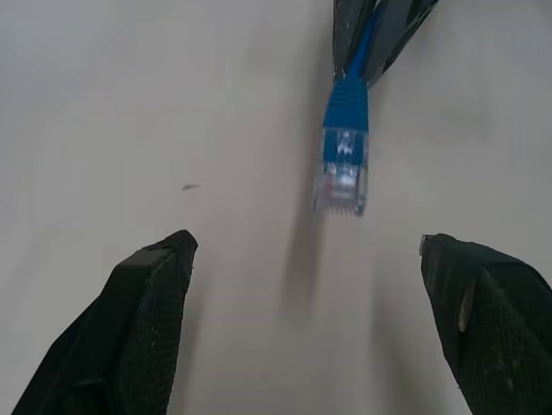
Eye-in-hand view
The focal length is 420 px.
Distance of point (179, 326) from the lens? Roughly is fine. Answer in a sentence.
From the lens, point (179, 326) is about 93 millimetres away.

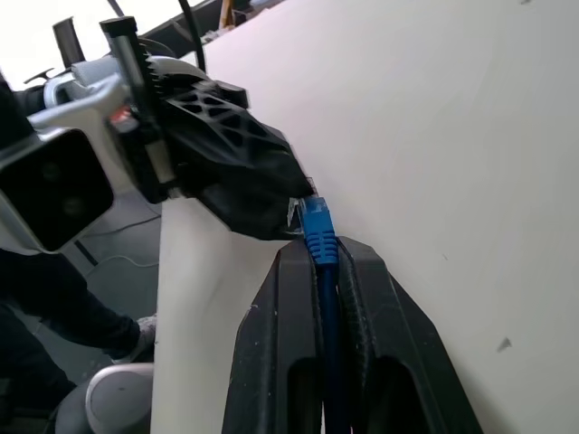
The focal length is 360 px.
Distance of point (89, 124) from the lens? Roughly is fine. Answer in a sentence.
From the lens, point (89, 124) is about 150 millimetres away.

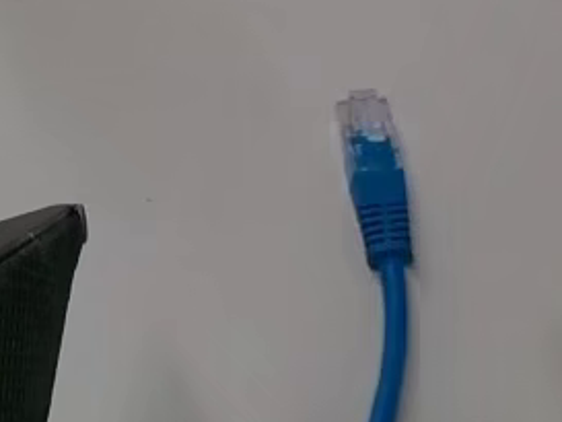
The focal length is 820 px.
Distance of point (326, 258) from the lens? Roughly is fine. Answer in a sentence.
From the lens, point (326, 258) is about 166 millimetres away.

